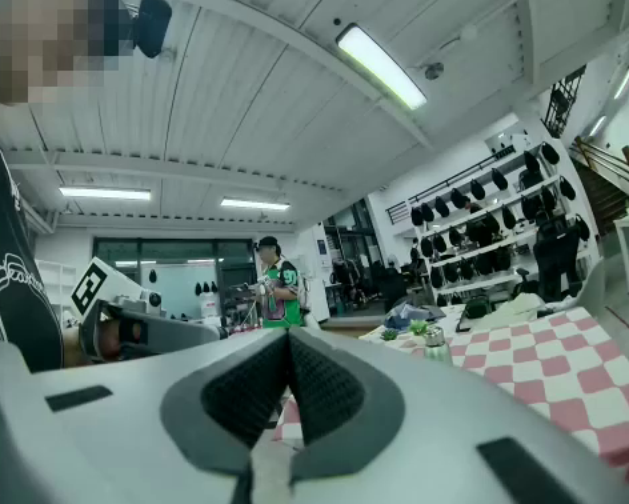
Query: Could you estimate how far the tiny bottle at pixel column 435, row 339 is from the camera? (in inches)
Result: The depth is 18.3 inches.
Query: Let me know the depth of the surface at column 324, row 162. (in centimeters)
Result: It's roughly 289.2 centimeters from the lens.
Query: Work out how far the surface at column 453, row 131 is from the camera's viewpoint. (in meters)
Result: Maybe 2.519 meters.
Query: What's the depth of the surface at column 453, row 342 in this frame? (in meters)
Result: About 0.649 meters.
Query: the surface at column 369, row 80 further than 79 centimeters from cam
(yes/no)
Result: yes
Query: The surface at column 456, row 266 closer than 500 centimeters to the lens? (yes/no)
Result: yes
